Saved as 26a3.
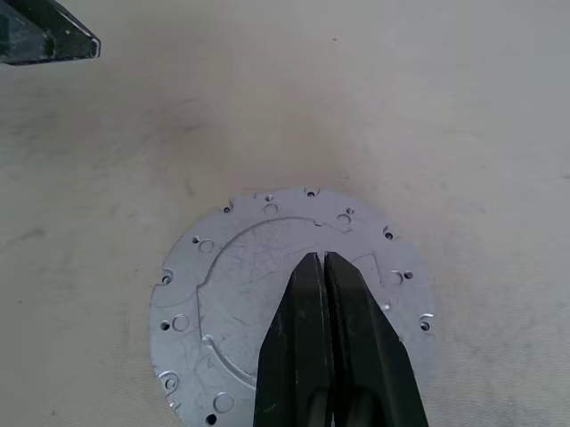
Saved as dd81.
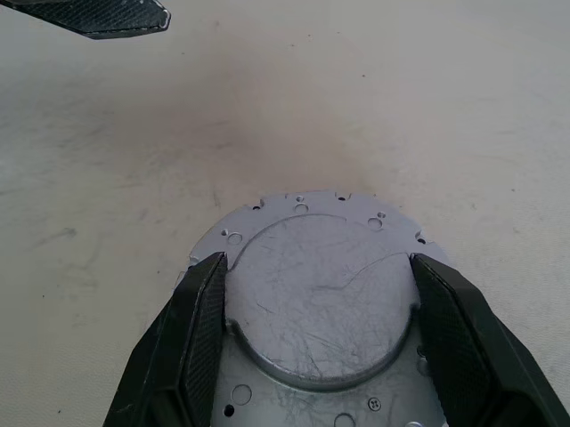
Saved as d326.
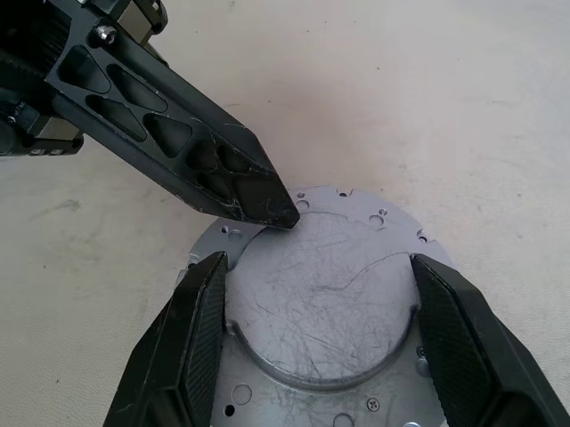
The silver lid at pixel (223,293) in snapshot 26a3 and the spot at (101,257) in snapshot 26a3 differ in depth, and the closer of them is the silver lid at pixel (223,293) in snapshot 26a3.
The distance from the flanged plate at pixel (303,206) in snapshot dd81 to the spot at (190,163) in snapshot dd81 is four inches.
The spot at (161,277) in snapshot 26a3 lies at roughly five inches from the camera.
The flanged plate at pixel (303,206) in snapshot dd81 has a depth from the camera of five inches.
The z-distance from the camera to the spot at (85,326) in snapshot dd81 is five inches.
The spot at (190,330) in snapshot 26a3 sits four inches from the camera.
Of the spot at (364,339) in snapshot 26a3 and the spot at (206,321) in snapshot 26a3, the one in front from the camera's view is the spot at (364,339) in snapshot 26a3.
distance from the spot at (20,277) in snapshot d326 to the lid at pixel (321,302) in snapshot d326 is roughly five inches
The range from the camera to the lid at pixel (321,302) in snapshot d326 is four inches.
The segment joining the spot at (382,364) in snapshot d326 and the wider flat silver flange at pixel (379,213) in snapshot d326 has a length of two inches.
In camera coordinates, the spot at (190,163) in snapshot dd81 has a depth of seven inches.
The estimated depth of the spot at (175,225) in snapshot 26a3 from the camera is six inches.
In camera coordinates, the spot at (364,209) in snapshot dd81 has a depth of five inches.
